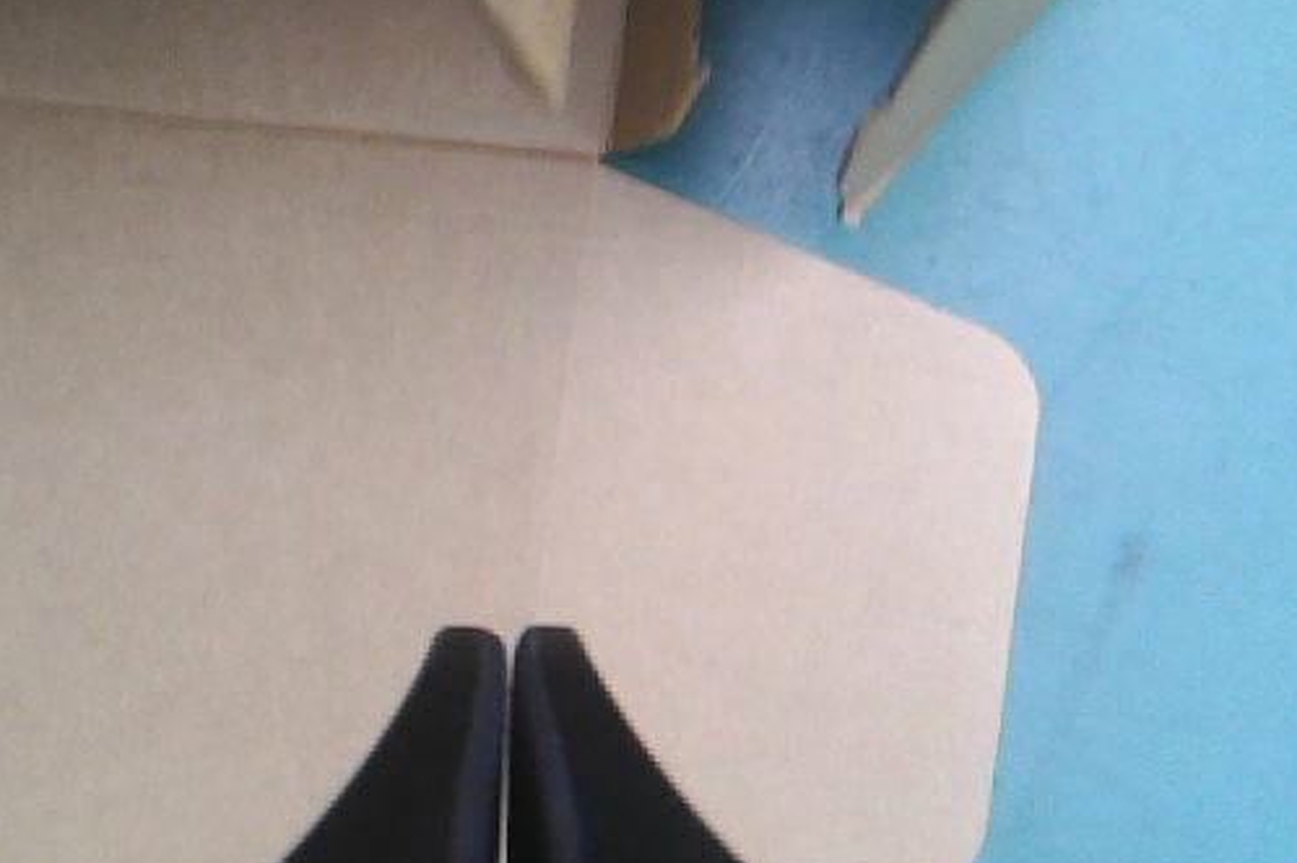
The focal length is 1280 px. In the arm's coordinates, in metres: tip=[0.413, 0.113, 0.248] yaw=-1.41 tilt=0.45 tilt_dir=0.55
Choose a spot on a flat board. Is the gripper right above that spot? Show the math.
Flat board: at (55, 471)
Spot straight below the gripper: (627, 566)
Error right in the picture ≈ -0.136 m
Error up in the picture ≈ 0.018 m
Picture right, in the arm's axes = (cos(yaw), sin(yaw)) = (cos(-1.41), sin(-1.41)) = (0.160, -0.987)
Picture up, in the arm's axes = (-sin(yaw), cos(yaw)) = (0.987, 0.160)
Move = error right * picture right + error up * picture up = -0.136 * (0.160, -0.987) + 0.018 * (0.987, 0.160) = (-0.004, 0.137) m
Goal = tip + move = (0.413, 0.113) + (-0.004, 0.137) = (0.409, 0.250) m
Length of the move = sqrt((-0.004)^2 + 0.137^2) = 0.137 m
Lined up (within 0.02 m)? 0.137 >= 0.02, so no
